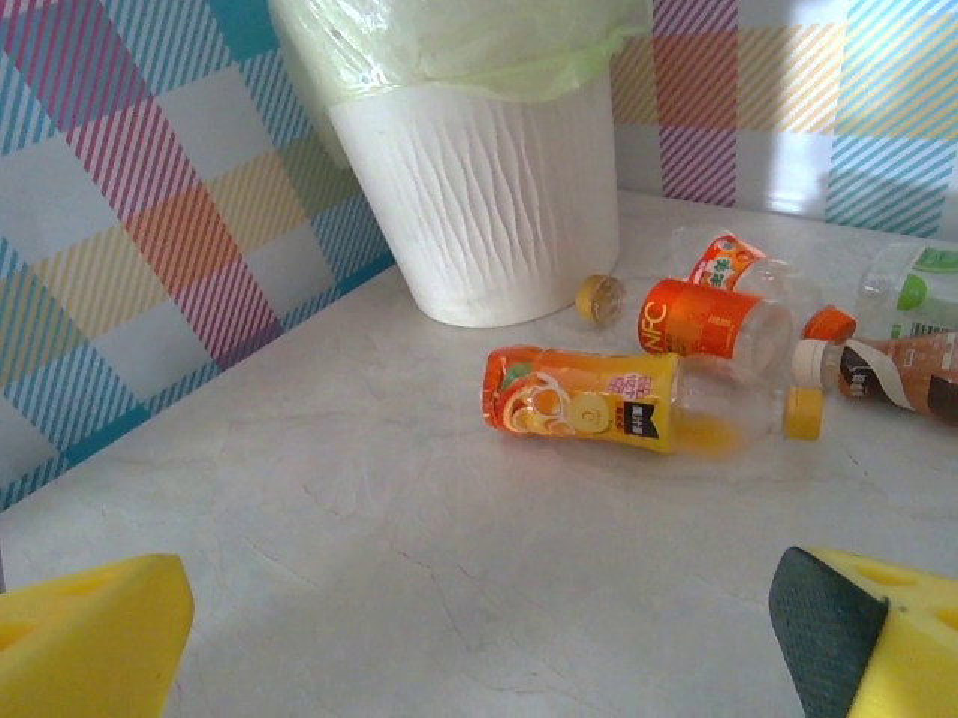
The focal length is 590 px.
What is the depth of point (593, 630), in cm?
30.4
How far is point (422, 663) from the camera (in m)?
0.315
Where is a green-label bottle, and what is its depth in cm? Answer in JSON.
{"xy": [916, 292], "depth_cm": 36.4}
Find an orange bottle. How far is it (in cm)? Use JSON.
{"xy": [584, 404], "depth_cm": 36.7}
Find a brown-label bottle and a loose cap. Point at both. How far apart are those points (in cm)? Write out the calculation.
Brown-label bottle: at (898, 374), depth: about 33.7 cm
Loose cap: at (599, 295), depth: about 47.3 cm
Offset across the image: about 15.6 cm
Depth offset = 47.3 - 33.7 = 13.6 cm
Distance = sqrt(offset across the image^2 + depth offset^2) = sqrt(15.6^2 + 13.6^2) = 20.7 cm
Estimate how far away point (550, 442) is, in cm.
41.5
